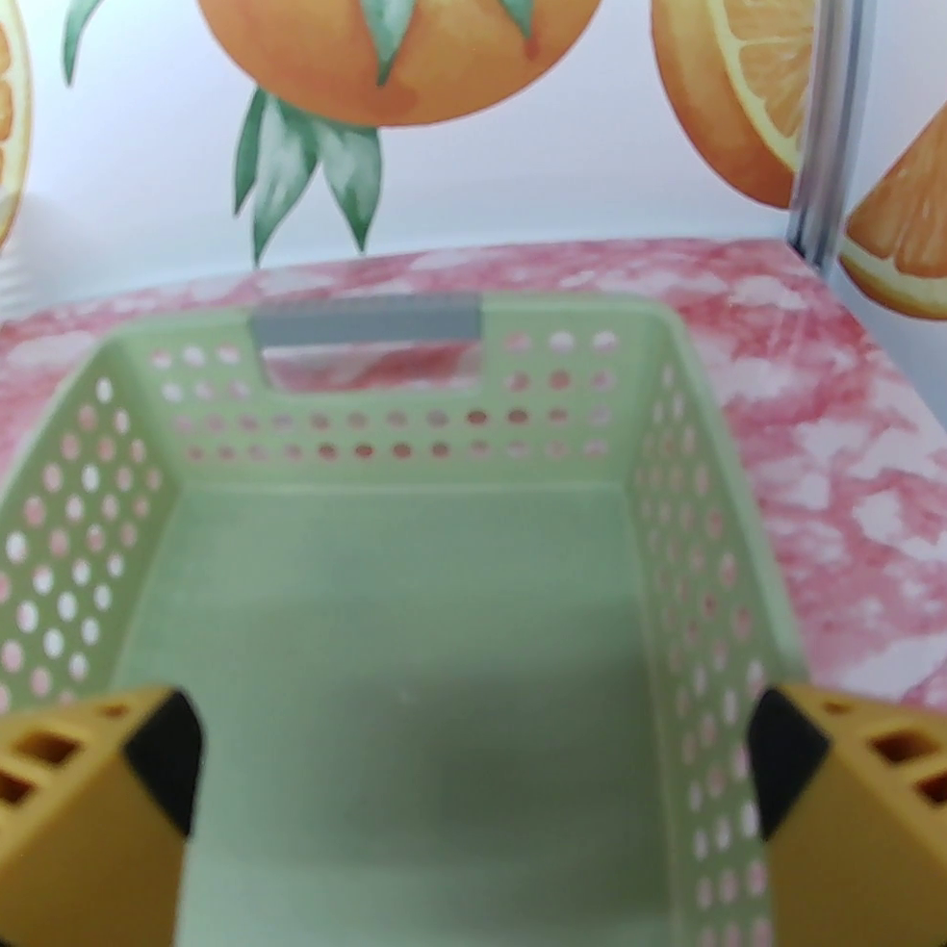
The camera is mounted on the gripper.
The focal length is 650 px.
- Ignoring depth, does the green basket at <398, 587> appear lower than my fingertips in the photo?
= no
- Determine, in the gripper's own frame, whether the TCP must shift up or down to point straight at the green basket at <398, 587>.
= down
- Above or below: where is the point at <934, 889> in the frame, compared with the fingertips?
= below
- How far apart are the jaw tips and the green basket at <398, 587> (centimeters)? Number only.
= 13.7
